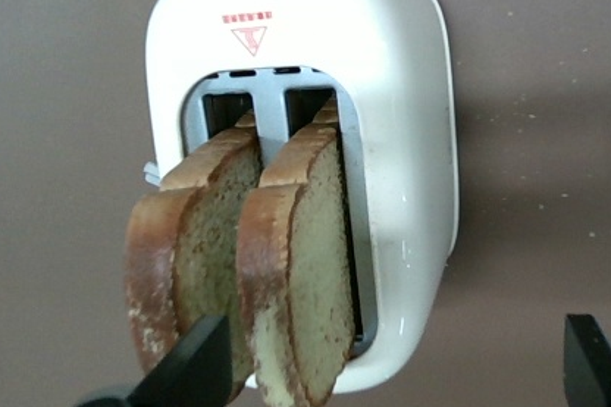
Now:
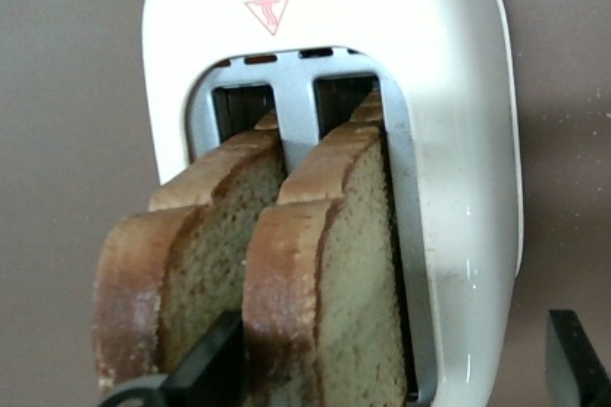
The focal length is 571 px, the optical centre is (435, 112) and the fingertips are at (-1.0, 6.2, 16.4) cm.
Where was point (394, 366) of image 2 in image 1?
[344, 312]
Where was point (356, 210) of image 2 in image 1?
[316, 192]
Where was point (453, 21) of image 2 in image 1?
[393, 48]
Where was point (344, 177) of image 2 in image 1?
[308, 167]
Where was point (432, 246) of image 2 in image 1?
[374, 220]
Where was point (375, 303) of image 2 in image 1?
[330, 263]
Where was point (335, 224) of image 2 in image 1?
[301, 201]
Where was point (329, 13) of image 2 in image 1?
[299, 40]
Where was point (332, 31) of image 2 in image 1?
[300, 54]
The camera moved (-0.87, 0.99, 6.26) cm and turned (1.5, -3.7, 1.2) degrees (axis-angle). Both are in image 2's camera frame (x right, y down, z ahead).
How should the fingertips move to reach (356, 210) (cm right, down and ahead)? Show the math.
In image 1: (316, 192)
Lens distortion: small
Corrected for the turn = (316, 192) rotated by (-1.5, 3.7, -1.2) degrees = (355, 208)
Disparity in y = 208 - 210 = -2 px, too small to triangulate
Depth by eye ~ 17.5 cm
Right of the camera = (x - centre x) * depth / focal length = (356 - 435) * 17.5 / 571 = -2.4 cm
Down from the camera = (y - centre y) * depth / focal length = (210 - 112) * 17.5 / 571 = 3.0 cm
From the fingertips = (right, down, depth) - fingertips = (-2.4, 3.0, 17.5) - (-1.0, 6.2, 16.4) = (-1.4, -3.2, 1.1) cm
Between the fingers? no
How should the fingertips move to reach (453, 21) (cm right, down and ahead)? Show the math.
In image 1: (393, 48)
Lens distortion: small
Corrected for the turn = (393, 48) rotated by (-1.5, 3.7, -1.2) degrees = (429, 64)
Disparity in y = 64 - 21 = 43 px
Pixels from centre = 64 - 112 = -48 px
Depth = (focal length * move down - pixels from centre * move ahead) / disparity = (571 * 0.99 - (-48) * 6.26) / 43 = (565.29 - (-300.48)) / 43 = 865.77 / 43 = 20.1 cm
Right of the camera = (x - centre x) * depth / focal length = (453 - 435) * 20.1 / 571 = 0.6 cm
Down from the camera = (y - centre y) * depth / focal length = (21 - 112) * 20.1 / 571 = -3.2 cm
From the fingertips = (right, down, depth) - fingertips = (0.6, -3.2, 20.1) - (-1.0, 6.2, 16.4) = (1.6, -9.4, 3.7) cm
Between the fingers? no
